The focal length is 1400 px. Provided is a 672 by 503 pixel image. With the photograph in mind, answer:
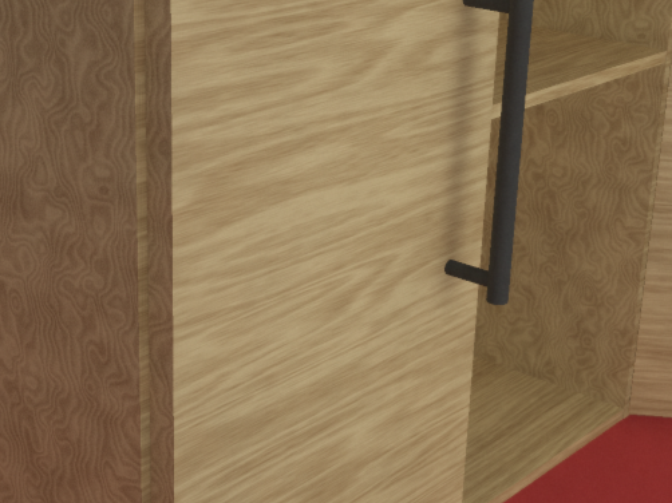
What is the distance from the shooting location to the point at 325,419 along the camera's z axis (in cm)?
65.6

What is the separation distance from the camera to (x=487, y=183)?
0.987m

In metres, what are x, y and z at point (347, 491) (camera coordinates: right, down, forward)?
(0.006, 0.118, 0.686)

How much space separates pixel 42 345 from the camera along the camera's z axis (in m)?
0.608

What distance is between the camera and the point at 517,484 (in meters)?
0.863

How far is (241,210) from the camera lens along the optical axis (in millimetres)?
571

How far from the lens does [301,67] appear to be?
578 mm

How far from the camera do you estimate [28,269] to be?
60.0cm

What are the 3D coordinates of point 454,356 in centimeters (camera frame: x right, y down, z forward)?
(6.2, 5.5, 73.4)

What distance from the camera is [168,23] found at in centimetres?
51.4

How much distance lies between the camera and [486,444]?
906 millimetres

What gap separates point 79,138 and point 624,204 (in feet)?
1.534

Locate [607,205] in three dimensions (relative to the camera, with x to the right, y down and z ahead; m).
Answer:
(0.181, -0.031, 0.929)
